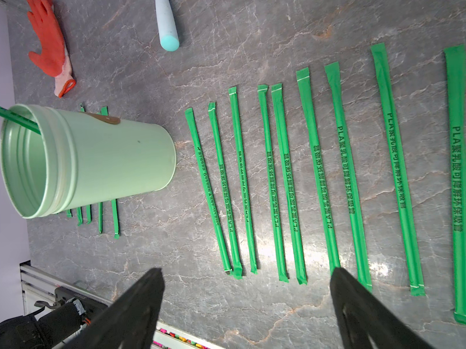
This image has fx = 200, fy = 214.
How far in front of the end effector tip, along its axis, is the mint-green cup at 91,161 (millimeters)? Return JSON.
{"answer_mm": 121}
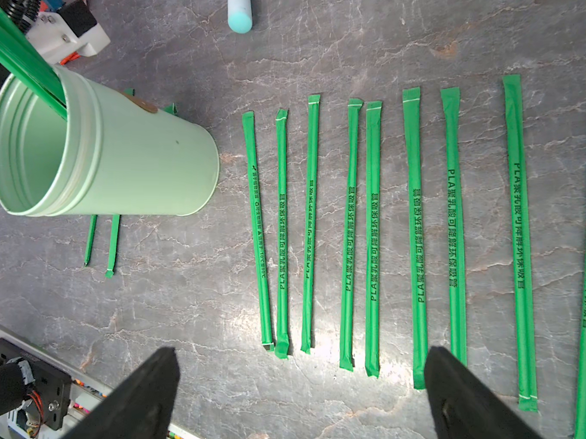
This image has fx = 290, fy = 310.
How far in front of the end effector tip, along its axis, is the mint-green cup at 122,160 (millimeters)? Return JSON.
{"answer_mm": 151}
